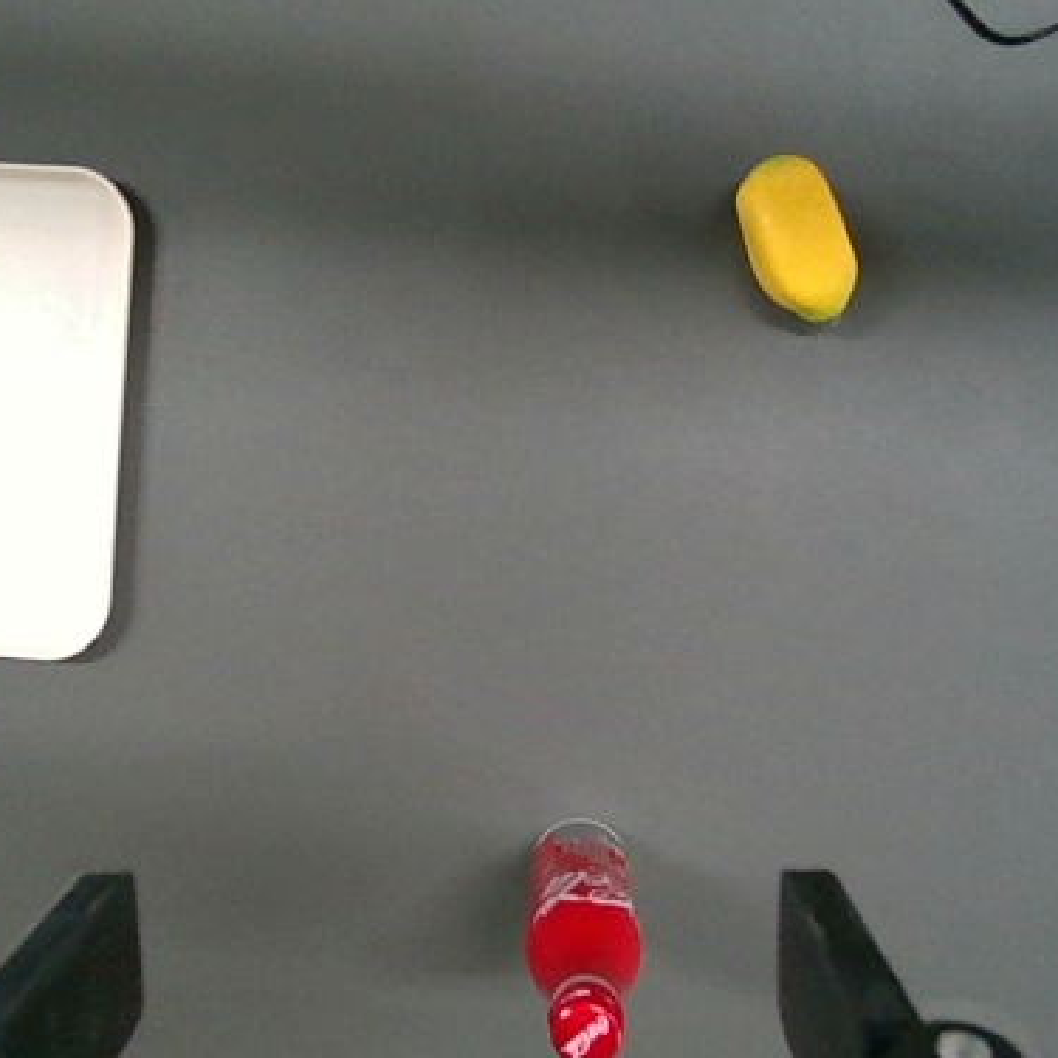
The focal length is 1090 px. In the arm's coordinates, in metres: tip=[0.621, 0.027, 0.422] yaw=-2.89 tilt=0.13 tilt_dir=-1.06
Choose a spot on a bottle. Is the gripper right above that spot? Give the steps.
Bottle: at (579, 923)
Spot straight below the gripper: (530, 610)
Offset right in the image ~ 0.022 m
Offset up in the image ~ -0.122 m
Image right, in the arm's axes = (cos(yaw), sin(yaw)) = (cos(-2.89), sin(-2.89)) = (-0.969, -0.249)
Image up, in the arm's axes = (-sin(yaw), cos(yaw)) = (0.249, -0.969)
Move = offset right * image right + offset up * image up = 0.022 * (-0.969, -0.249) + (-0.122) * (0.249, -0.969) = (-0.052, 0.113) m
New position = tip + move = (0.621, 0.027) + (-0.052, 0.113) = (0.569, 0.140) m
Length of the move = sqrt((-0.052)**2 + 0.113**2) = 0.124 m
Lined up (within 0.02 m)? 0.124 >= 0.02, so no
